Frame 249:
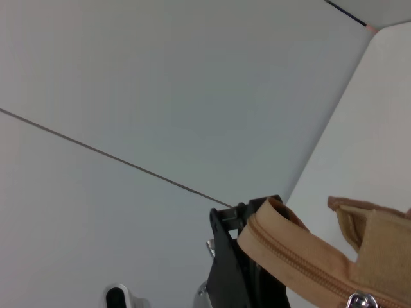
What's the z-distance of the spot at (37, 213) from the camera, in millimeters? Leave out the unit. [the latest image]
636
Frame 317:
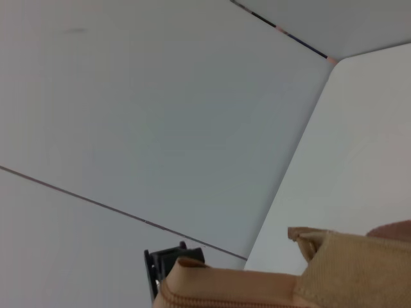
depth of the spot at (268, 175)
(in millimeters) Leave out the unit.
717
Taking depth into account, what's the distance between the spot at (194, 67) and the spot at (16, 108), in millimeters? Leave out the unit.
287
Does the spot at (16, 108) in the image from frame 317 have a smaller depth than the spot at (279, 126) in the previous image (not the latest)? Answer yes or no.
yes
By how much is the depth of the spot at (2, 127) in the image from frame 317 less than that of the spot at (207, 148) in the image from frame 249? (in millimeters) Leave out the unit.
90
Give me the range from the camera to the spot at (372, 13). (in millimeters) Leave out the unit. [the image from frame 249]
650
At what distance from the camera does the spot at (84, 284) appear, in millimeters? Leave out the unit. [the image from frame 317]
638
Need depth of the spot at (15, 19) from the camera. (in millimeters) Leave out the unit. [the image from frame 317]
585
